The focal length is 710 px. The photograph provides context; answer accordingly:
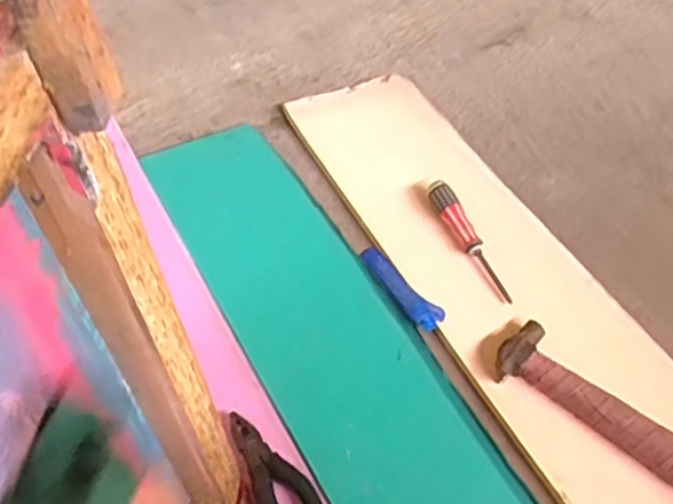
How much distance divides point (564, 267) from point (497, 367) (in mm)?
157

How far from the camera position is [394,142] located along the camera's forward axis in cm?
90.4

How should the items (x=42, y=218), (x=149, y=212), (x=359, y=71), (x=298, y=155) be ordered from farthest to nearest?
(x=359, y=71), (x=298, y=155), (x=149, y=212), (x=42, y=218)

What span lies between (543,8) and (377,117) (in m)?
0.37

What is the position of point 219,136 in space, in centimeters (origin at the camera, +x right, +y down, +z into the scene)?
(-15.2, -14.9, 92.1)

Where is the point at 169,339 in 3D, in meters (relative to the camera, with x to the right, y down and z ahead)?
(-0.104, 0.055, 0.446)

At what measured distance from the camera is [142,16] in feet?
3.58

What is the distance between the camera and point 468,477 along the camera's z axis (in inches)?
25.49

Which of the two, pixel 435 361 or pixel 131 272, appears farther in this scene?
pixel 435 361

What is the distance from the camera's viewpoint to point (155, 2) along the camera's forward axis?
3.663ft

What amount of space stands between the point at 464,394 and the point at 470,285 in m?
0.14

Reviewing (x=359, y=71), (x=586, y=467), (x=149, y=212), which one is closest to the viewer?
(x=586, y=467)

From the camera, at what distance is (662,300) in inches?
30.22

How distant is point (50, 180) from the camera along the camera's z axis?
1.065 ft

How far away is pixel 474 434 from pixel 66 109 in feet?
1.67

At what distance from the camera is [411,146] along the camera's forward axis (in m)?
0.90

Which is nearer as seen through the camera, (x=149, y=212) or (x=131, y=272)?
(x=131, y=272)

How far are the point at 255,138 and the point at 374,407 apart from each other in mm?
397

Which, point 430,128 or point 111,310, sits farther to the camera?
point 430,128

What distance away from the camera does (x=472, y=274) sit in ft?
2.61

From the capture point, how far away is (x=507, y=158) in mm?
913

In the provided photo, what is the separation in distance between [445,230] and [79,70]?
1.950 ft

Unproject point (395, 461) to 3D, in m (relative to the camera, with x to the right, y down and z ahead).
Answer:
(0.054, 0.192, 0.657)
